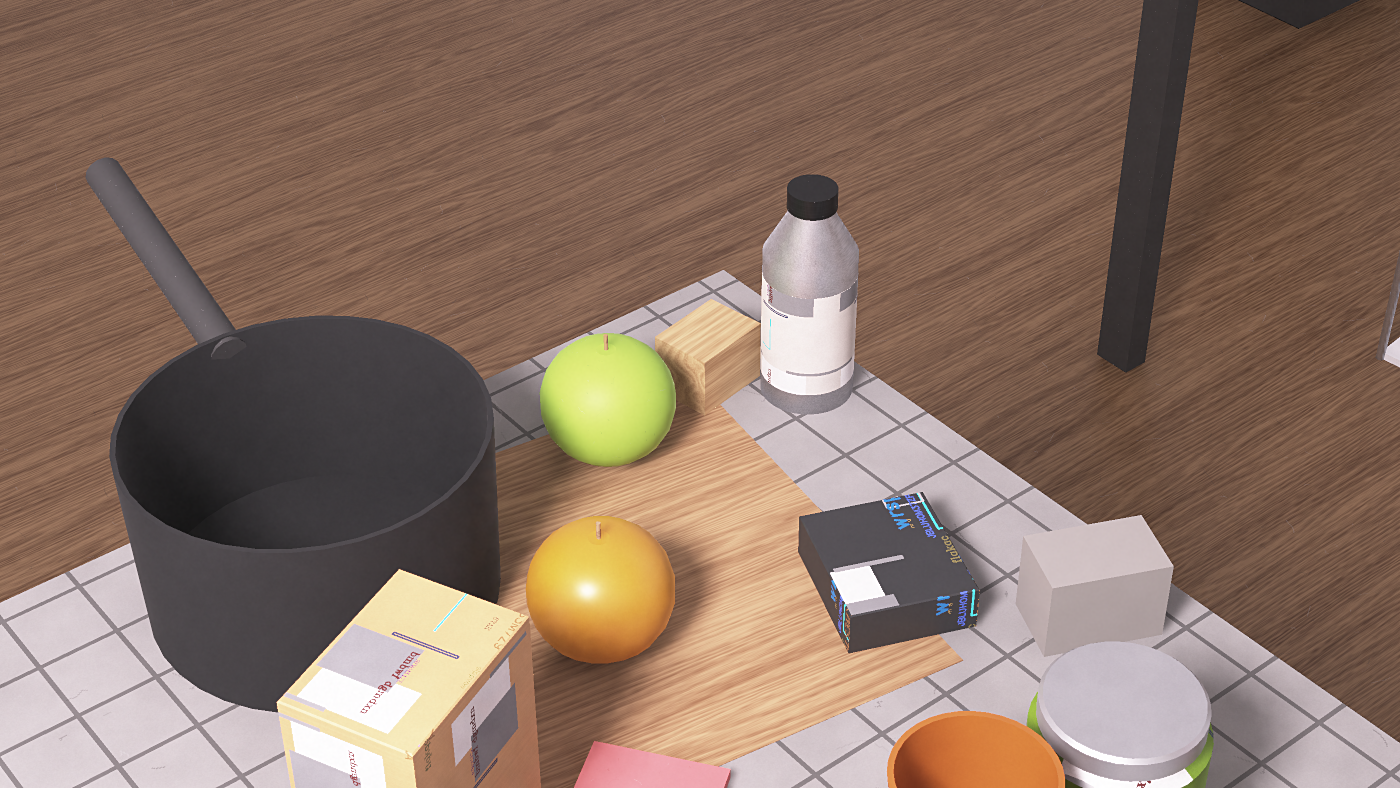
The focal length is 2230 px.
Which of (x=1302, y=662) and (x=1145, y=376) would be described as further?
(x=1145, y=376)

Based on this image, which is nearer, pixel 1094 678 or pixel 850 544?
pixel 1094 678

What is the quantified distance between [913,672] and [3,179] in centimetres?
215.5

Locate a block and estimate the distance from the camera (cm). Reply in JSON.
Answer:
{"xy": [710, 355], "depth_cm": 134.6}

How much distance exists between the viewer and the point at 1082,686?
104.4 centimetres

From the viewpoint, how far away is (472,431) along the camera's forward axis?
1.237 m

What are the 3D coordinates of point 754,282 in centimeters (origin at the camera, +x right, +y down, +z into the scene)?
(6.9, -14.1, 281.8)

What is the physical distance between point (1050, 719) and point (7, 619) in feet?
1.893

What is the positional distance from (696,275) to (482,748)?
1.861 metres

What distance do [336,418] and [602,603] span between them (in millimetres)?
234

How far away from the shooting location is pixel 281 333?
1.251m

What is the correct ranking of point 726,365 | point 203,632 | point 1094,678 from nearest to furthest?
1. point 1094,678
2. point 203,632
3. point 726,365

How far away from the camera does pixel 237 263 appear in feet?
9.369

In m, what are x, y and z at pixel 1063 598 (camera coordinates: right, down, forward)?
(0.191, 0.108, 1.175)

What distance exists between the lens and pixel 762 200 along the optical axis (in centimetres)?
296.9

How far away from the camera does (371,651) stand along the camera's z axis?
0.985m

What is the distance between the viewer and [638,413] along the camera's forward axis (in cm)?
128.3

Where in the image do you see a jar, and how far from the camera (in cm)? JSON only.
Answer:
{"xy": [1124, 718], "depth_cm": 102.8}

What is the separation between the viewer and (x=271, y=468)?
4.267 ft
